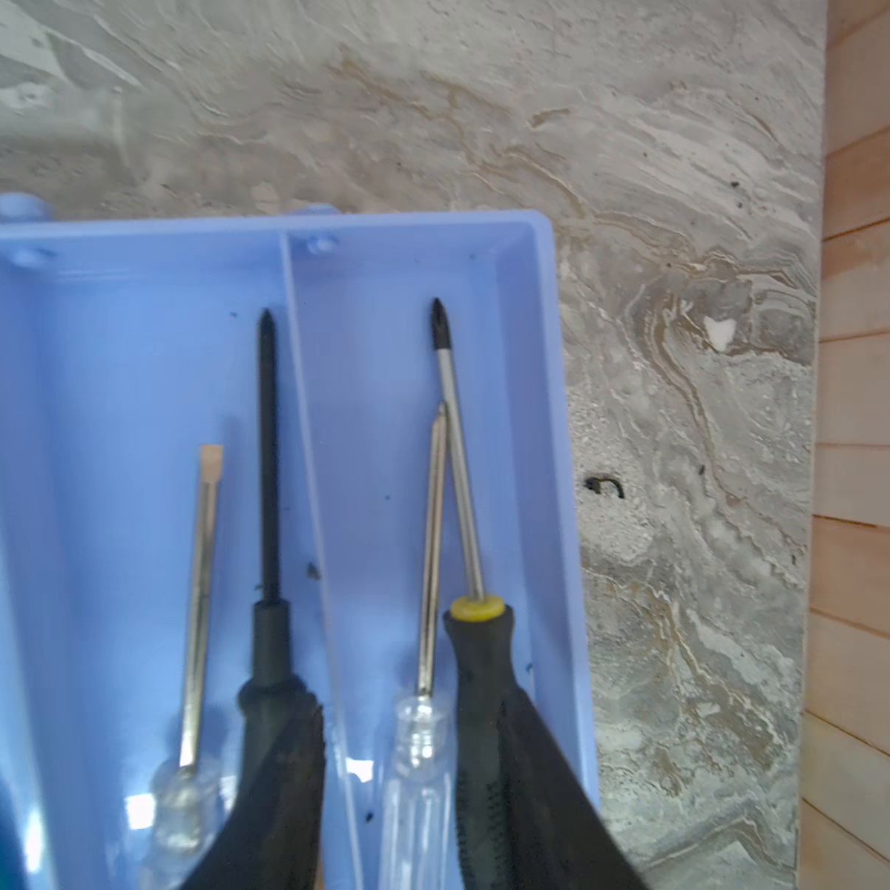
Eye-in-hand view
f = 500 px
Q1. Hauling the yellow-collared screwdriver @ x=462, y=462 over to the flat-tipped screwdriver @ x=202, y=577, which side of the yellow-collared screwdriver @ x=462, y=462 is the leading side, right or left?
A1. left

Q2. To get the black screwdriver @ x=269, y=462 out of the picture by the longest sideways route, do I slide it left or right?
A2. right

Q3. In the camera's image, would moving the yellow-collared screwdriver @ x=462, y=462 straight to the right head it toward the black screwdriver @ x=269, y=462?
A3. no

